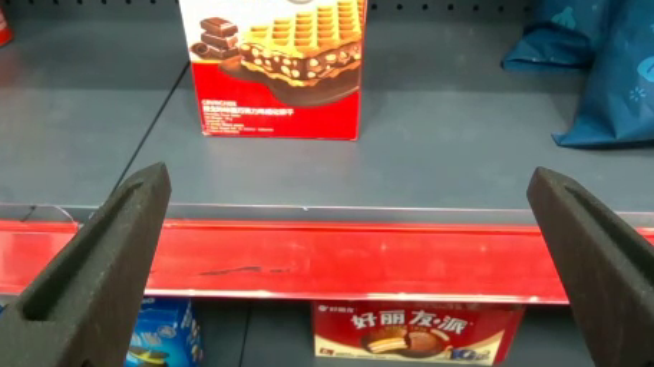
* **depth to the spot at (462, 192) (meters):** 0.266
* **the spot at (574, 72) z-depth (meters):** 0.392
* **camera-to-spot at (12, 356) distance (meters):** 0.067
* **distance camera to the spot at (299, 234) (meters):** 0.258
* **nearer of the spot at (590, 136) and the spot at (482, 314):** spot at (590, 136)
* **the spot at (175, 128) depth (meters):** 0.325
